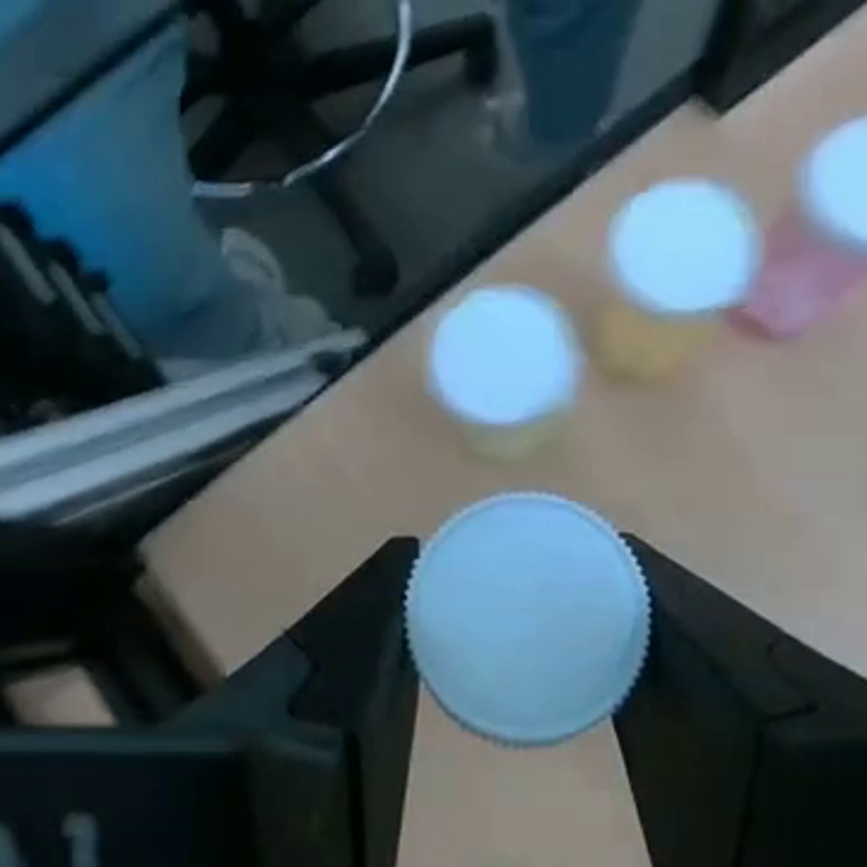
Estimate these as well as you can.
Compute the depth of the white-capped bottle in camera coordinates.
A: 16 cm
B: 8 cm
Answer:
B
